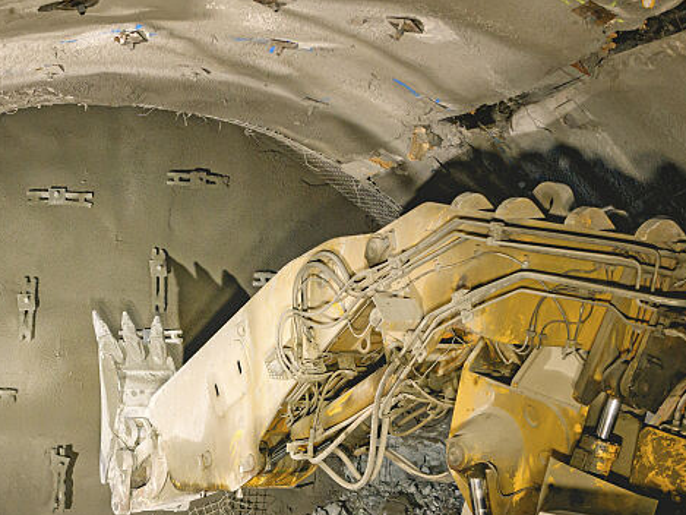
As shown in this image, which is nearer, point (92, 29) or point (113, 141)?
point (92, 29)

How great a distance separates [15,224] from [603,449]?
16.9 feet

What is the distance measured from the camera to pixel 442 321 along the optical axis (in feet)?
13.2

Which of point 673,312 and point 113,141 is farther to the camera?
point 113,141

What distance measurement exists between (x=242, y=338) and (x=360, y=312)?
3.39 ft

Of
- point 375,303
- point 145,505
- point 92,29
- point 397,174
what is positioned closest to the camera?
point 375,303

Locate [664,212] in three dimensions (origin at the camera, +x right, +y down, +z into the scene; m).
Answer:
(1.98, -0.24, 5.81)

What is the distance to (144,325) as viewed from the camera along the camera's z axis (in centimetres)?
751

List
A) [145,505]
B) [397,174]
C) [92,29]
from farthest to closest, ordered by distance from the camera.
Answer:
[397,174] > [145,505] > [92,29]

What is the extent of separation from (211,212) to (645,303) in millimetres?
4682

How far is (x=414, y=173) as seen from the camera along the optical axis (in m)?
8.03

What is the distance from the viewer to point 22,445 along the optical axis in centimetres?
687

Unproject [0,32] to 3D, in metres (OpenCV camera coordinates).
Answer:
(-2.13, -1.39, 5.12)

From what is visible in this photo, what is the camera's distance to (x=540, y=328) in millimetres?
4367

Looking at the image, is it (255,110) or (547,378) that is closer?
(547,378)

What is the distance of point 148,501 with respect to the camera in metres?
6.69

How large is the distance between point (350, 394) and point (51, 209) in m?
3.88

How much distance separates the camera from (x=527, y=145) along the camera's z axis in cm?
646

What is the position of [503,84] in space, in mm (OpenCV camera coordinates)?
(999, -1098, 5965)

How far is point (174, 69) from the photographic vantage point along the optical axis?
6833 millimetres

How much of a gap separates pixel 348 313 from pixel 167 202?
4125 mm

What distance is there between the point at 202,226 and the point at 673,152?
13.5 ft

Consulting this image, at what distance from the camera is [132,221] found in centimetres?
762
